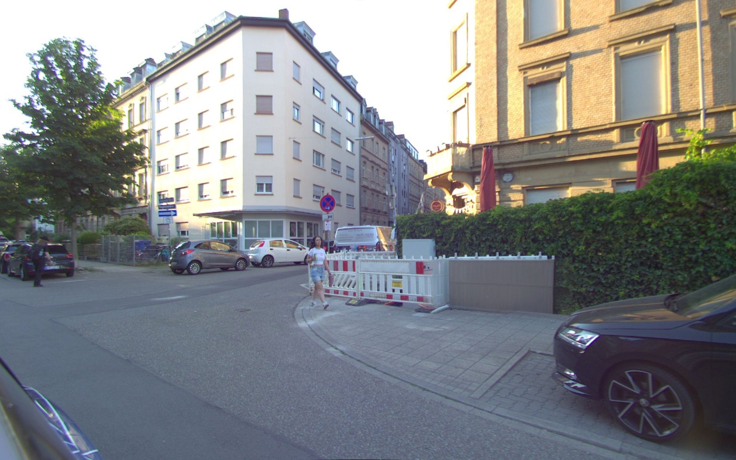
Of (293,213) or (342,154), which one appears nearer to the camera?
(293,213)

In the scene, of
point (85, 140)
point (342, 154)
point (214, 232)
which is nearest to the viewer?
point (85, 140)

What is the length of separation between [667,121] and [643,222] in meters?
7.72

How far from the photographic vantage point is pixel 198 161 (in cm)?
3080

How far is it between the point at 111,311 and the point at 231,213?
60.1 feet

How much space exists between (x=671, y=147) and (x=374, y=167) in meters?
36.8

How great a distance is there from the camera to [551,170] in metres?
14.0

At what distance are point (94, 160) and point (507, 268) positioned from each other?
696 inches

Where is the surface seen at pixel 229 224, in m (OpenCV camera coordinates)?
(-9.49, -0.27, 27.41)

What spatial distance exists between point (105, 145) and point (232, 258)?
26.4ft

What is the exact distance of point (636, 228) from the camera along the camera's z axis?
6586 mm

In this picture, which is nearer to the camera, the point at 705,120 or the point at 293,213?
the point at 705,120

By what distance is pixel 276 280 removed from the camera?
1426 cm

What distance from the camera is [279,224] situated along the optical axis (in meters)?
26.9

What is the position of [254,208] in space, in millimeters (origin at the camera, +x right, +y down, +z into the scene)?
(-7513, -1349, 26646)

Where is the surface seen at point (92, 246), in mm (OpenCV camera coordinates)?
(-18306, 1154, 25998)

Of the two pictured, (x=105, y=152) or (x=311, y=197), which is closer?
(x=105, y=152)

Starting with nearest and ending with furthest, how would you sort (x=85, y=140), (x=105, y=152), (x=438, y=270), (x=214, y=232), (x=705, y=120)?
1. (x=438, y=270)
2. (x=705, y=120)
3. (x=85, y=140)
4. (x=105, y=152)
5. (x=214, y=232)

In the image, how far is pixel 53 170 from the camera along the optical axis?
16.1 metres

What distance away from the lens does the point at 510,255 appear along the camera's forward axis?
7862 mm

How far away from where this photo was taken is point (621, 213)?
672 cm

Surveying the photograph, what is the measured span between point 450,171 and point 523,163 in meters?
2.71

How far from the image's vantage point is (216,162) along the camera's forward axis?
28828mm
